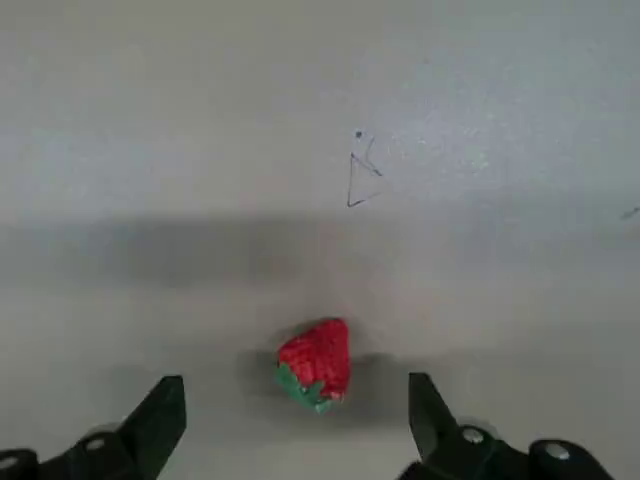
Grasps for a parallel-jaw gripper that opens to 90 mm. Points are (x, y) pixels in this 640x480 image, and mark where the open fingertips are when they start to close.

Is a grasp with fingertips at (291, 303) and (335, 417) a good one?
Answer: Yes

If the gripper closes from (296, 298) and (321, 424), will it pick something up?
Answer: Yes

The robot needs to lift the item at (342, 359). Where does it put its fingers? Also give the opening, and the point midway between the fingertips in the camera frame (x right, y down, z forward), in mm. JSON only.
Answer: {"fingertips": [[255, 353], [375, 367]], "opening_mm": 53, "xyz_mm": [-3, 52, 168]}

